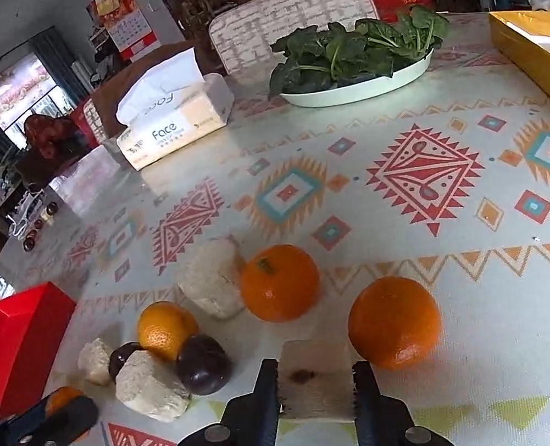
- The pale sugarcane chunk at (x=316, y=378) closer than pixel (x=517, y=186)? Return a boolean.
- True
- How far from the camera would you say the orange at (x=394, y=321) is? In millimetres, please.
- Roughly 106 millimetres
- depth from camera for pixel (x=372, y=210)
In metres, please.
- Roughly 0.187 metres
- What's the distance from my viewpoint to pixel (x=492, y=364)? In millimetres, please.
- Roughly 100 millimetres
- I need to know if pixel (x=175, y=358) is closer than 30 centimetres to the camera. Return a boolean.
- True
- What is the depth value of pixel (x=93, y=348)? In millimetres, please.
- Roughly 186 millimetres
